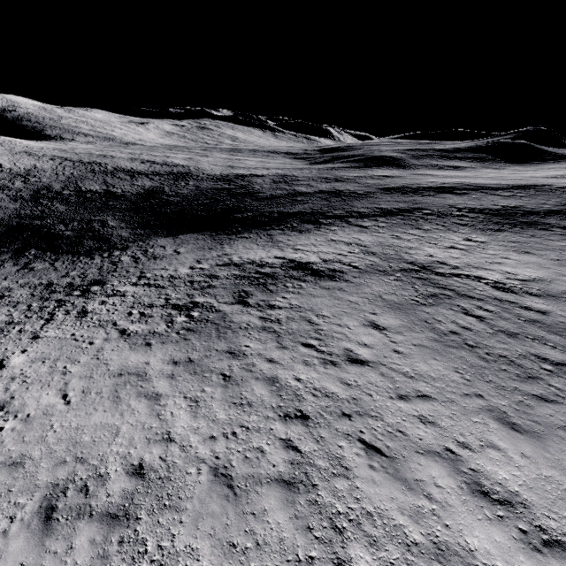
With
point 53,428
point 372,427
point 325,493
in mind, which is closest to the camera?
point 325,493

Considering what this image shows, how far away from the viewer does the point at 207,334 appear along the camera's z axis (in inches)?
576

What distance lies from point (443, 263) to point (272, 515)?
1998 cm

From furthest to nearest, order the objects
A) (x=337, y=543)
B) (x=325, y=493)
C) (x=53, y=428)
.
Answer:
(x=53, y=428), (x=325, y=493), (x=337, y=543)

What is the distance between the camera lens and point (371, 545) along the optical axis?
18.8ft

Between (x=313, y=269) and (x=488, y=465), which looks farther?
(x=313, y=269)

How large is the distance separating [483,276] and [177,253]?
29586 mm

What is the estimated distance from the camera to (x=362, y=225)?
110 ft

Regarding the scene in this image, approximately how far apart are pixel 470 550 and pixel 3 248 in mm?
55677

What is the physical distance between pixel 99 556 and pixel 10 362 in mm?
12799

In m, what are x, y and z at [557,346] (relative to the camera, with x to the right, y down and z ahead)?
(11.11, 2.56, 11.45)

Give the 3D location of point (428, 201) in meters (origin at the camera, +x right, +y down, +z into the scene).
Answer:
(21.06, -11.84, 40.97)

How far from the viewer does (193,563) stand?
5629 millimetres

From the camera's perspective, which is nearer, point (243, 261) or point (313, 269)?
point (313, 269)

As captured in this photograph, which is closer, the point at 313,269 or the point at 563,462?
the point at 563,462

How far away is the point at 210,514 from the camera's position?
6.48m

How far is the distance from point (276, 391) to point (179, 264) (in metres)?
22.1

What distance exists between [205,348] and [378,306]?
9.50m

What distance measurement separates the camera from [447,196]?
42031 mm

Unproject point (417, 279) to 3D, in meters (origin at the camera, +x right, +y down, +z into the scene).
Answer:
(8.90, -0.20, 18.67)

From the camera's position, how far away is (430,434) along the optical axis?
8.07 metres

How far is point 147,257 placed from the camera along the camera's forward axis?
33250mm

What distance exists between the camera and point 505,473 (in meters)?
6.93
